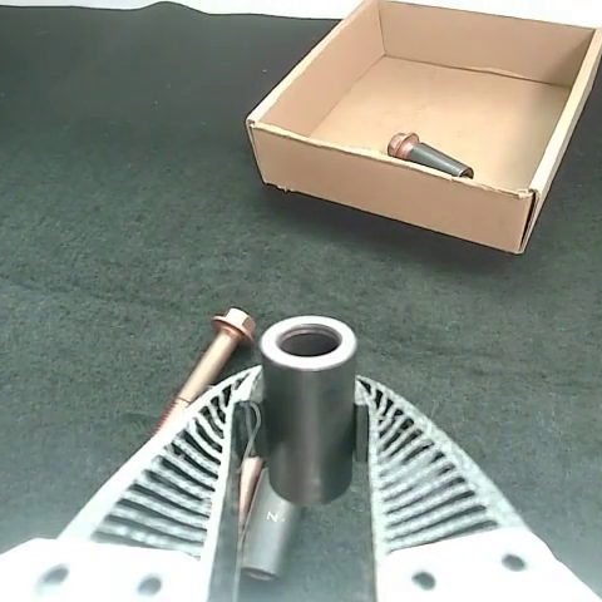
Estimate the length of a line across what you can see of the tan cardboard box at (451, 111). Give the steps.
Actual size: about 15.5 cm
Opposite edges: (295, 68), (567, 144)
Size in pixels = sqrt((567 - 295)^2 + (144 - 68)^2) = 282 px
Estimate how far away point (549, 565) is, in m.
0.077
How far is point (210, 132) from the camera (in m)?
0.383
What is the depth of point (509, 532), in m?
0.083
